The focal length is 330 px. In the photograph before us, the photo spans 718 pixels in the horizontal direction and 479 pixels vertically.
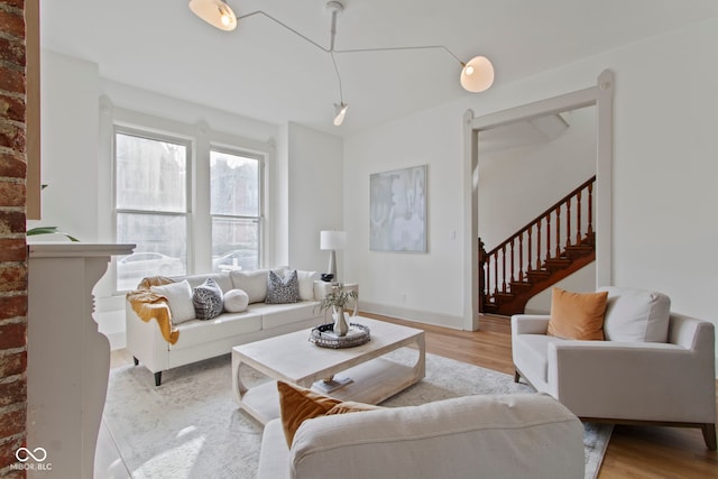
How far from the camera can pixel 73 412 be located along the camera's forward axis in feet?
3.11

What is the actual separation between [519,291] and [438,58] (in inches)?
141

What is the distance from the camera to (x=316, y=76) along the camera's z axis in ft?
12.0

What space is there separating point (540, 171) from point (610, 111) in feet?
9.56

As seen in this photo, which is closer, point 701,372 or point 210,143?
point 701,372

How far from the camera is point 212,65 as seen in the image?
338 centimetres

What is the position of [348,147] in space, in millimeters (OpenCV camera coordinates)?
(-184, -1587, 5746)

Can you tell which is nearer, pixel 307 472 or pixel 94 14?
pixel 307 472

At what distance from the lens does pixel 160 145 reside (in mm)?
4074

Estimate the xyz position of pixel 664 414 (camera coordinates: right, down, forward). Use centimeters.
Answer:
(172, 98, 187)

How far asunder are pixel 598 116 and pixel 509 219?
321 centimetres

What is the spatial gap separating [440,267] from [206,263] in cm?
311

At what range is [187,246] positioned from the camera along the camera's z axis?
4.26m

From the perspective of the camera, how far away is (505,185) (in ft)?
21.0

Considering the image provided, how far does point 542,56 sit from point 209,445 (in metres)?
4.25

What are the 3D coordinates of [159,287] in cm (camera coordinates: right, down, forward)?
(-181, 44, 302)

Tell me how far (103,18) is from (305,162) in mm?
2916

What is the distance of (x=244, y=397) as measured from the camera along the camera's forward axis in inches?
93.4

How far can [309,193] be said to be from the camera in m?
5.30

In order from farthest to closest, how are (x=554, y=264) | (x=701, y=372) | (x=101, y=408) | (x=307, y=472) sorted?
(x=554, y=264), (x=701, y=372), (x=101, y=408), (x=307, y=472)

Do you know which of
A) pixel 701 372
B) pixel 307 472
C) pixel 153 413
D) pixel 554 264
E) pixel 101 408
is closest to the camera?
pixel 307 472

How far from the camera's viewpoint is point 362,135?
549 cm
